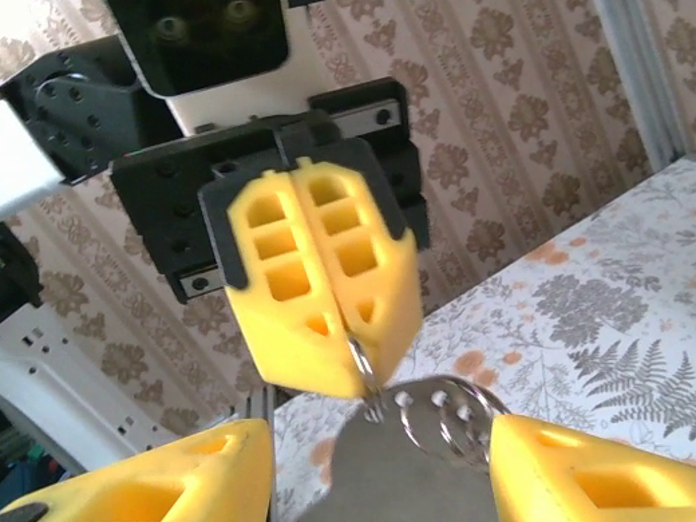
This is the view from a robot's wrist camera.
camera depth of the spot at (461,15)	70.4 centimetres
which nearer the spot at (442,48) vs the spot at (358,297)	the spot at (358,297)
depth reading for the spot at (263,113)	18.0 centimetres
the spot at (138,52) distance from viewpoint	13.5 centimetres
